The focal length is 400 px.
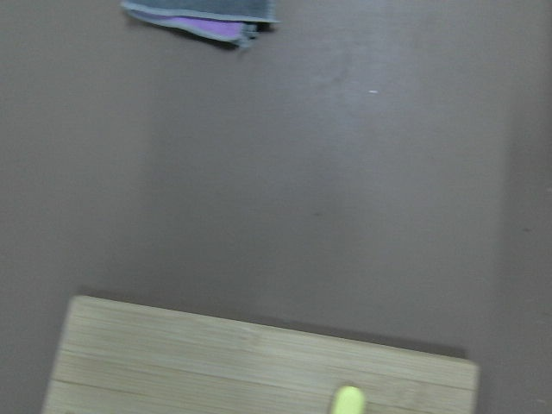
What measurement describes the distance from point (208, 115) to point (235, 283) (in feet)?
0.495

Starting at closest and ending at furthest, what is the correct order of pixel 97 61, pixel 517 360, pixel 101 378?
pixel 101 378 < pixel 517 360 < pixel 97 61

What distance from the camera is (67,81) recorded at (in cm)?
35.7

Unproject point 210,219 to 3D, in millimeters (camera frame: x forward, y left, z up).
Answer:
(346, 58, -12)

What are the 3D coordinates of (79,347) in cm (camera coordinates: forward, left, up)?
(31.3, 15.5, -11.1)

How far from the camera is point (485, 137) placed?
14.29 inches

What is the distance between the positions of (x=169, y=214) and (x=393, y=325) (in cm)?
21.4

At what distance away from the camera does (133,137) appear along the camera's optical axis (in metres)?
0.353

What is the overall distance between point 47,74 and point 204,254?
0.706ft

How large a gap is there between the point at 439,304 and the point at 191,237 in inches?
8.65

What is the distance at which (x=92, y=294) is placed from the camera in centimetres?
33.4

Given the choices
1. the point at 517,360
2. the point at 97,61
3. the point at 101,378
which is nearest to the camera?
the point at 101,378

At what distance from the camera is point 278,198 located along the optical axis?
0.350 m

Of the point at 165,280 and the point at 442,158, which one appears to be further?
the point at 442,158

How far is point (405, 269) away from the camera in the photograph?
34.5 cm

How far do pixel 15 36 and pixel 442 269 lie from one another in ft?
1.431

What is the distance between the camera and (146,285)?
1.103ft

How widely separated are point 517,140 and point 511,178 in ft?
0.123

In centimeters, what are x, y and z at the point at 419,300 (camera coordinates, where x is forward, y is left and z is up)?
(34.1, -12.2, -8.1)

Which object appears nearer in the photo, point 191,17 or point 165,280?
point 165,280

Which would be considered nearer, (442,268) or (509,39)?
(442,268)

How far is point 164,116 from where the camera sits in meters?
0.357

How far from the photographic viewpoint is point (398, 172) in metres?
0.357
